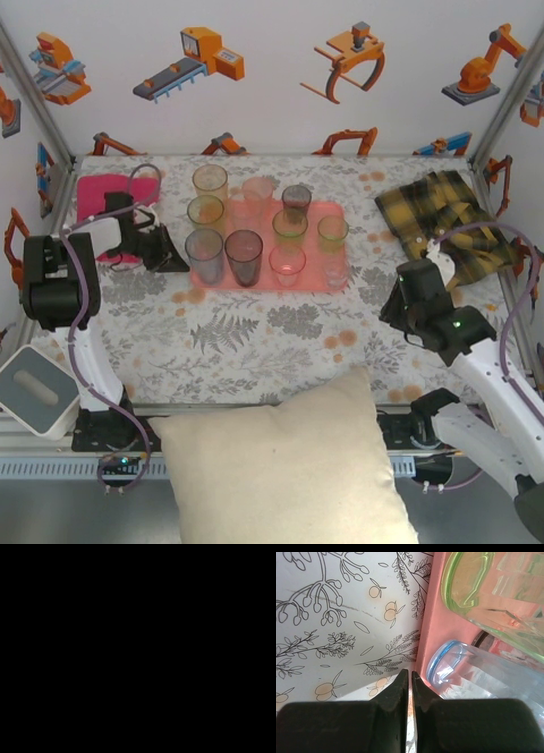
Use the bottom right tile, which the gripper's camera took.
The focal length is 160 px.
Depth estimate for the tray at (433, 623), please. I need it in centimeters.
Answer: About 14.6 centimeters
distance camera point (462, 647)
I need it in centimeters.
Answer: About 17.7 centimeters
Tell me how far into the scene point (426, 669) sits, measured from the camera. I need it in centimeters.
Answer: About 17.5 centimeters
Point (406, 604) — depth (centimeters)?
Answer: About 11.8 centimeters
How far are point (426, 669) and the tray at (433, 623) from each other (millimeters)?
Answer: About 53 millimeters
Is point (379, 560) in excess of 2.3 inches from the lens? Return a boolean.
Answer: True
